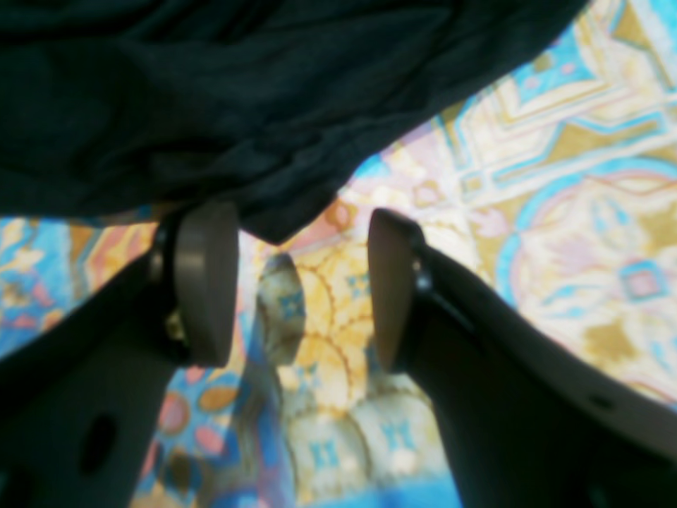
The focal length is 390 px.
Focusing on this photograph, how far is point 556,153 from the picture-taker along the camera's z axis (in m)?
0.154

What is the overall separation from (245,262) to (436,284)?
100mm

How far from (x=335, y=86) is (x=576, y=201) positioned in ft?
0.330

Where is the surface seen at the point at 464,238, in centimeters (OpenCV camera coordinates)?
(4.7, -0.6, 15.3)

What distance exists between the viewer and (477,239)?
153mm

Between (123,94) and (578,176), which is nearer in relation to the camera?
(578,176)

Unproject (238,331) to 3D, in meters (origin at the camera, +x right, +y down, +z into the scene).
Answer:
(-0.042, 0.032, 0.159)

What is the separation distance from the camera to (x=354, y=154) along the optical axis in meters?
0.162

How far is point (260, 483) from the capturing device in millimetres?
149

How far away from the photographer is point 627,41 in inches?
6.18

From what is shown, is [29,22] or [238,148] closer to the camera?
[238,148]

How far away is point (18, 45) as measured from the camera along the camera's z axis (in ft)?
0.622

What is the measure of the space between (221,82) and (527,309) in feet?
0.486

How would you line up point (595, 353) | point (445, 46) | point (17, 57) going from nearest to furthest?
point (595, 353)
point (445, 46)
point (17, 57)

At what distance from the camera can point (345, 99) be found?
16.0 cm

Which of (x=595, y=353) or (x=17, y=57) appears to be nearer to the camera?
(x=595, y=353)

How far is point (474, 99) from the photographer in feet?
0.527

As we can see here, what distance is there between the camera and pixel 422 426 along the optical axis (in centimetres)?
14.5

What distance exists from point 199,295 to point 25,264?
6.25 inches

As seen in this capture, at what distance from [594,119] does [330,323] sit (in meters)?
0.125

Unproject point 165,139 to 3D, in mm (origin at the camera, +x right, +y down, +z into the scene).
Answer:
(-77, -51, 163)

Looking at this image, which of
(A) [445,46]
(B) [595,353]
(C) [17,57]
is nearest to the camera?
(B) [595,353]

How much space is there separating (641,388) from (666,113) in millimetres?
98
